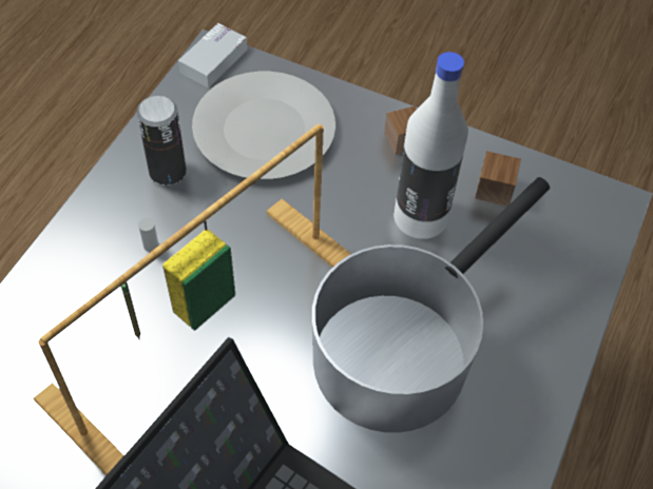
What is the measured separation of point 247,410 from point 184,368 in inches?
6.71

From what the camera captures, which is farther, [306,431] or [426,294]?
[426,294]

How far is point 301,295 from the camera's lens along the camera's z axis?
1247 millimetres

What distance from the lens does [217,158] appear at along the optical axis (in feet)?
4.45

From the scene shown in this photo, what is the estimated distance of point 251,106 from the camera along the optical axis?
4.679 ft

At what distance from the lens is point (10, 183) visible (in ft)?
7.25

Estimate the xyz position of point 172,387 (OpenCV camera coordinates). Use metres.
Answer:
(-0.189, 0.176, 1.168)

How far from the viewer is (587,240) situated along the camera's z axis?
131.1 centimetres

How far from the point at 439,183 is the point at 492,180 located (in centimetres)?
13.3

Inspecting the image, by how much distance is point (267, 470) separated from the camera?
1.10m

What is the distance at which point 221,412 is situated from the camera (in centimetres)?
100.7

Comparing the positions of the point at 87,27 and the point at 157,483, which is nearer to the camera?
the point at 157,483

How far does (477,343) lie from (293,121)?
1.622 feet

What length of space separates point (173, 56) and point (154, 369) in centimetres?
144.2

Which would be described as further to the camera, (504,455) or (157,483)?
(504,455)

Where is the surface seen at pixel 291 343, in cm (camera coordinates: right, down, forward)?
(-4.4, 12.6, 120.7)

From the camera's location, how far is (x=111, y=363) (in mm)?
1184
